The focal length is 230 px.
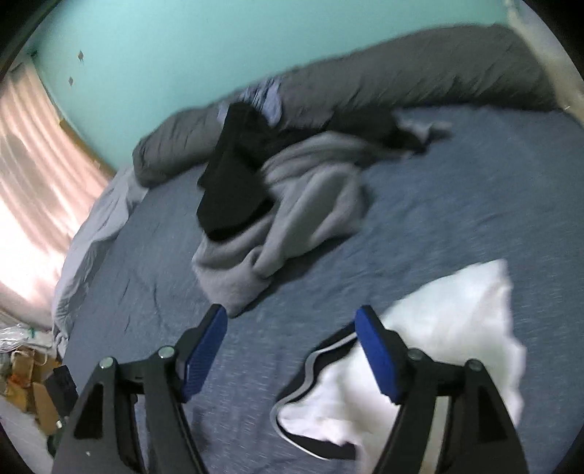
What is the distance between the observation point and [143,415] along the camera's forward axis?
0.936ft

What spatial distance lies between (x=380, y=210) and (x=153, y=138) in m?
1.143

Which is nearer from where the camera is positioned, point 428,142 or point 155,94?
point 428,142

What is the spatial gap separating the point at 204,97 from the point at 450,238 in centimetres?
127.0

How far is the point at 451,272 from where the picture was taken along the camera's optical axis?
0.251 m

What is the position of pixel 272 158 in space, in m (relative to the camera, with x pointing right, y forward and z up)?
(-0.036, 0.376, 0.164)

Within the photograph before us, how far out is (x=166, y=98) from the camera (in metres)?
0.952

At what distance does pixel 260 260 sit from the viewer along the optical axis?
0.334 metres

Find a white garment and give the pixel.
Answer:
(449, 328)

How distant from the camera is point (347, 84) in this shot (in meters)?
0.539

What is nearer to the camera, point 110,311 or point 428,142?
point 428,142

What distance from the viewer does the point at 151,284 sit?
53.9cm

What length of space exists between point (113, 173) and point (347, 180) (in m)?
2.254

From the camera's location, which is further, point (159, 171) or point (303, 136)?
point (159, 171)

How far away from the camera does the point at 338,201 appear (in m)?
0.353

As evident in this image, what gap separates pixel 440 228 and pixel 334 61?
679mm

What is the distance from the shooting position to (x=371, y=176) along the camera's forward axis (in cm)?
43.0

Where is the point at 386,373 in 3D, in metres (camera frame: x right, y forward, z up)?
(0.035, 0.070, -0.046)
